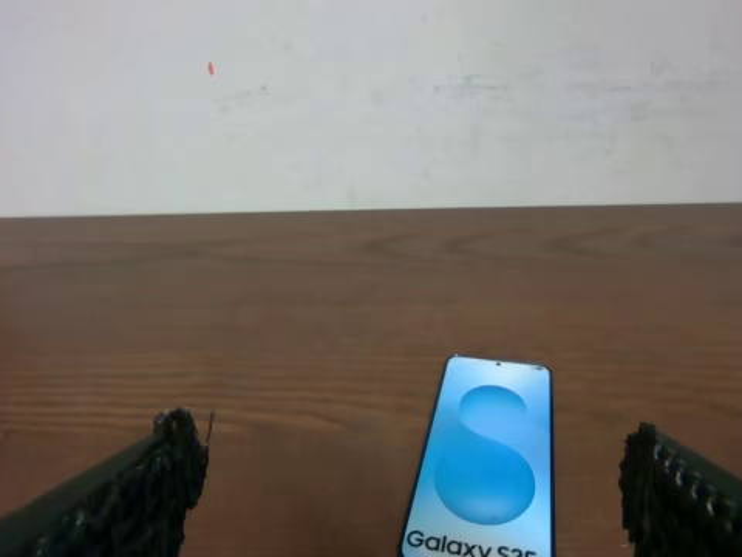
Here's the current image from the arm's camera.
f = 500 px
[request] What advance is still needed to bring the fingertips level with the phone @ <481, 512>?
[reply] Looks like 108 millimeters.
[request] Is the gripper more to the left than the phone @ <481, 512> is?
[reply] Yes
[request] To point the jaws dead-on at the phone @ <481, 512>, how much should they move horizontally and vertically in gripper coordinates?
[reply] Move the gripper 36 millimeters right and 149 millimeters down.
